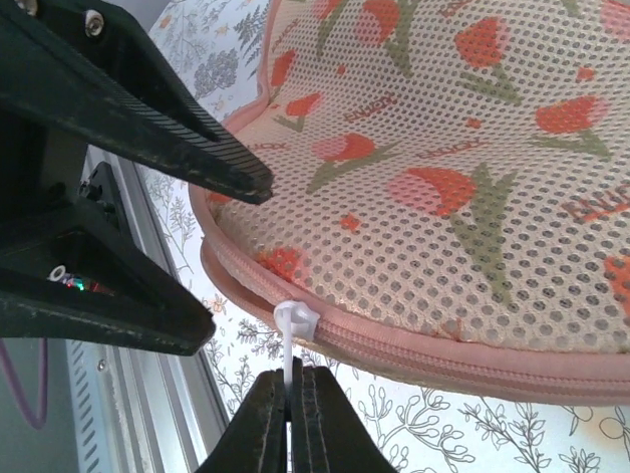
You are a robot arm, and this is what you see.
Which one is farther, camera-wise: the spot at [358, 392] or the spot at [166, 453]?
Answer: The spot at [166, 453] is the farther one.
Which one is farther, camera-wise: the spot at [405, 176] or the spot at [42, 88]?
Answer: The spot at [405, 176] is the farther one.
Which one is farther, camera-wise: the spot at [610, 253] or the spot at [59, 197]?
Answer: The spot at [59, 197] is the farther one.
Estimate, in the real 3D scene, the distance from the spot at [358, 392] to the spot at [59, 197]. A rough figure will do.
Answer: Around 157 mm, point to point.
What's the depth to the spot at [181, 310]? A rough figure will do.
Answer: About 116 mm from the camera.
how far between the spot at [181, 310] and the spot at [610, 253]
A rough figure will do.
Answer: About 103 mm apart.
